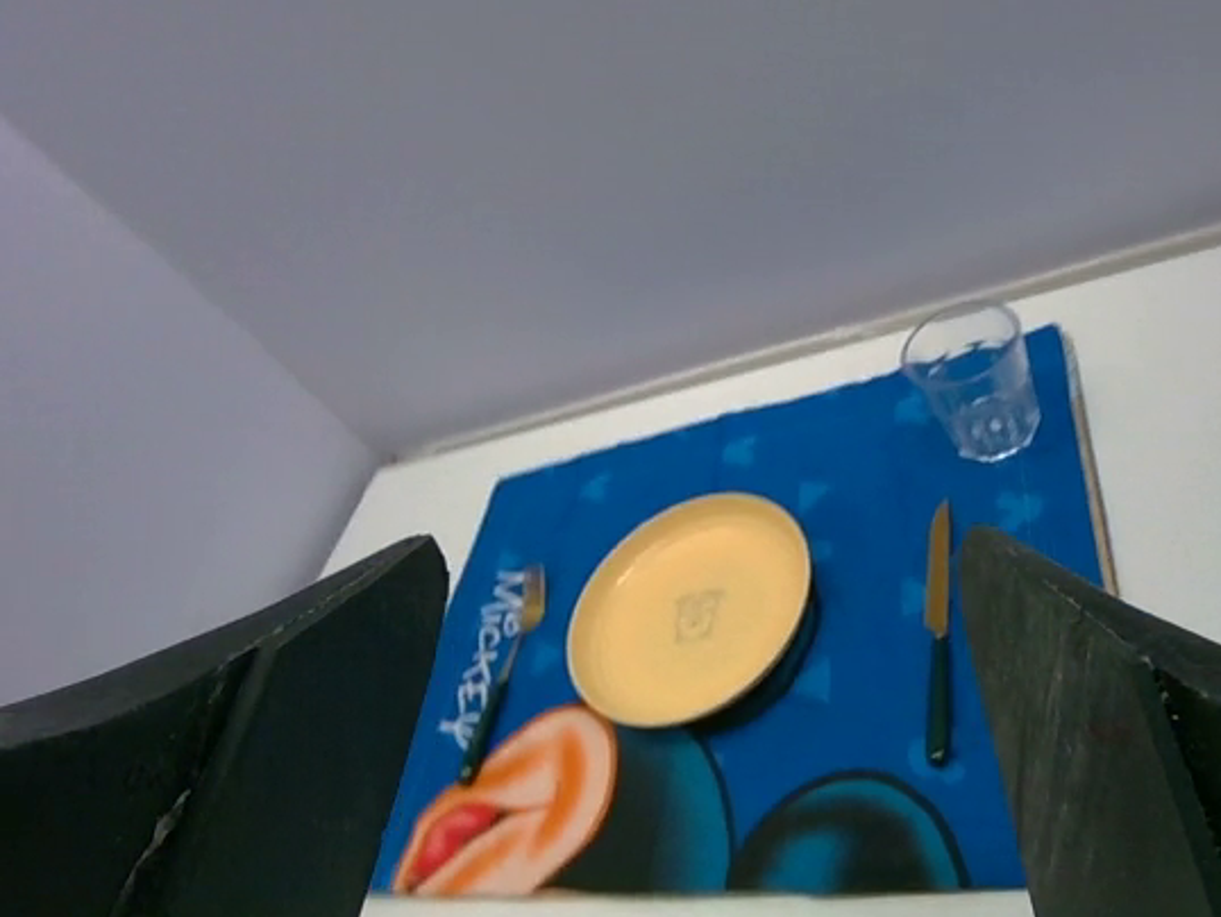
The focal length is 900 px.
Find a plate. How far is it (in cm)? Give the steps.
Position in the image: (688, 613)
Edge pixels: (595, 707), (789, 513)
Apparent size = √((789 - 595)² + (707 - 513)²) = 274 px
True size ≈ 19.8 cm
Depth = focal length · true size / apparent size = 900 · 19.8 / 274 = 65.0 cm
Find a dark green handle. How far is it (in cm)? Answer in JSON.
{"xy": [940, 704], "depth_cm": 52.9}
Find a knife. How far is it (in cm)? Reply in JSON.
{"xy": [940, 534], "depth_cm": 61.9}
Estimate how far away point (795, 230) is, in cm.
78.3
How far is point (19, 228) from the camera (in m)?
0.822
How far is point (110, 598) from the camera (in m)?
0.821
